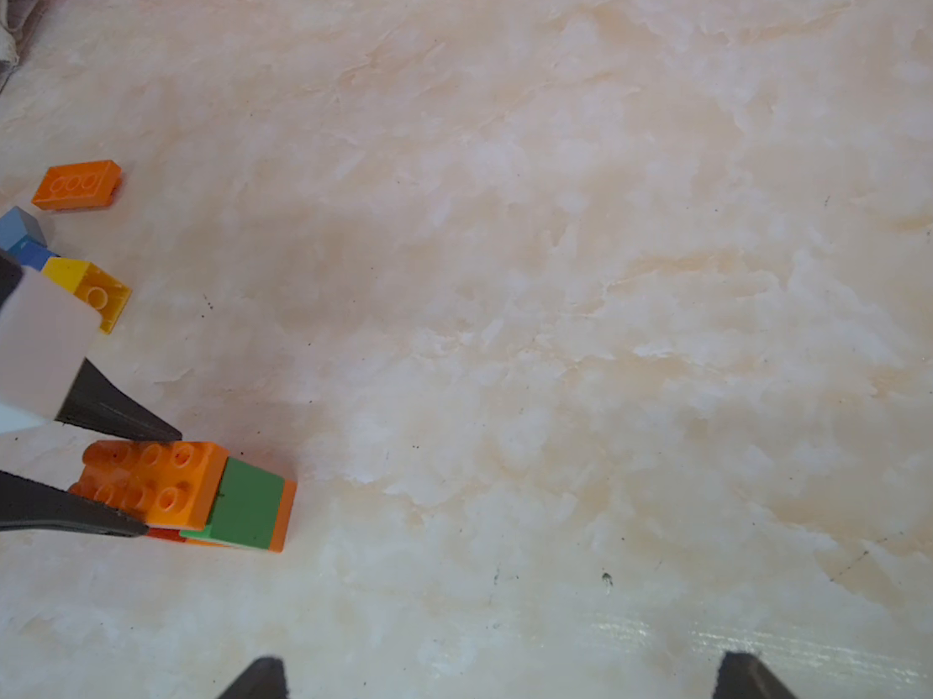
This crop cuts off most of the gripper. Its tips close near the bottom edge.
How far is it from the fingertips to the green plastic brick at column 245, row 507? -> 0.185m
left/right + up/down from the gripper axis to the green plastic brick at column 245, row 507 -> 0.110m left and 0.071m down
